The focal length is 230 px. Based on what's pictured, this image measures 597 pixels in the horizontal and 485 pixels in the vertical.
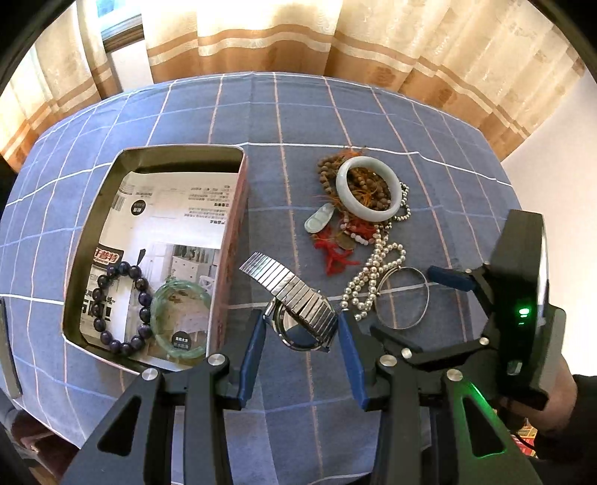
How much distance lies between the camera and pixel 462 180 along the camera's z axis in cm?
30.1

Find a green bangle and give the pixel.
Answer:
[181,317]

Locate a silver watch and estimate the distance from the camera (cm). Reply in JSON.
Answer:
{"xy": [299, 310], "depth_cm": 11.2}

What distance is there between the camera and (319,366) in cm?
18.2

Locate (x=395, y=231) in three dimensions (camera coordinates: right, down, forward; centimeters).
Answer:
(10.5, -2.8, 23.9)

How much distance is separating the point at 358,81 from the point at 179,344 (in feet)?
2.805

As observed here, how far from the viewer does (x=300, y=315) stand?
0.112m

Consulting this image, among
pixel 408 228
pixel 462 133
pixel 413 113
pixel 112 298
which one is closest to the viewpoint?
pixel 112 298

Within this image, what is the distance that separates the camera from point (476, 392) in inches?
2.04

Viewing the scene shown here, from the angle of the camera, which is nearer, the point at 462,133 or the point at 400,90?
the point at 462,133

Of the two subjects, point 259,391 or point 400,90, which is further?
point 400,90

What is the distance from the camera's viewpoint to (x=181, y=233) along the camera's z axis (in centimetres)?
19.9

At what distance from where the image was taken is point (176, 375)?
70 millimetres

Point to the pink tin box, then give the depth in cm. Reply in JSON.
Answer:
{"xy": [233, 239], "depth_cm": 18.2}

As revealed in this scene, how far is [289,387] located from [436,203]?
0.281 meters

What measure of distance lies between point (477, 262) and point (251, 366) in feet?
1.036

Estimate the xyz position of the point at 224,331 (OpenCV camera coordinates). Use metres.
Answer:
(-0.062, 0.061, 0.173)

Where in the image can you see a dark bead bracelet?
(119, 306)

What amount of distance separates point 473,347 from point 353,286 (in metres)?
0.120

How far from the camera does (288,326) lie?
0.122 meters

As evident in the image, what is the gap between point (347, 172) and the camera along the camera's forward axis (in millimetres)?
232
